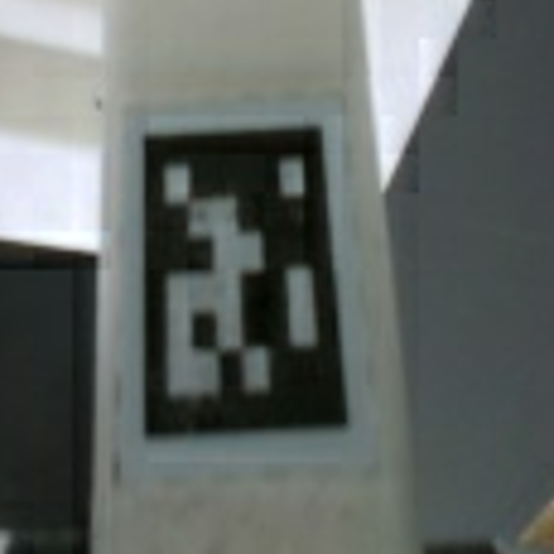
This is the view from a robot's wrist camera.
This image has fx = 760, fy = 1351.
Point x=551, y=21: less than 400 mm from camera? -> Yes
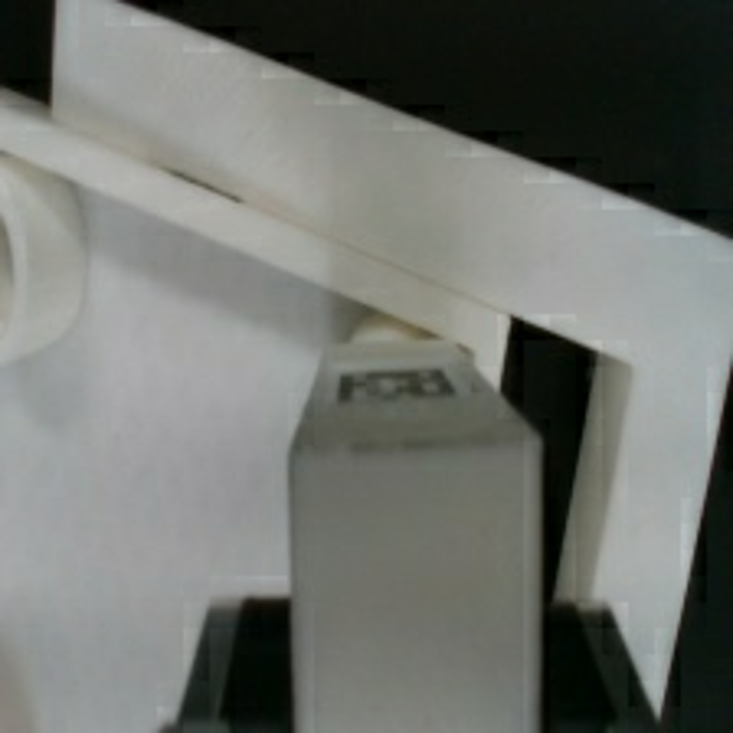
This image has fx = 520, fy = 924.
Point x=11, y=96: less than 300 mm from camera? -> Yes
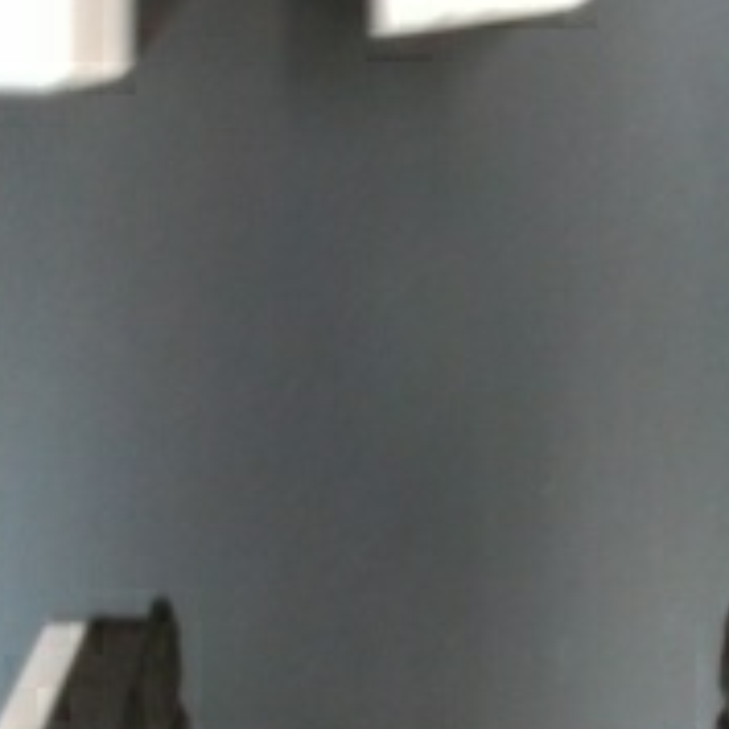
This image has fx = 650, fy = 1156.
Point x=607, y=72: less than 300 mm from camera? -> Yes
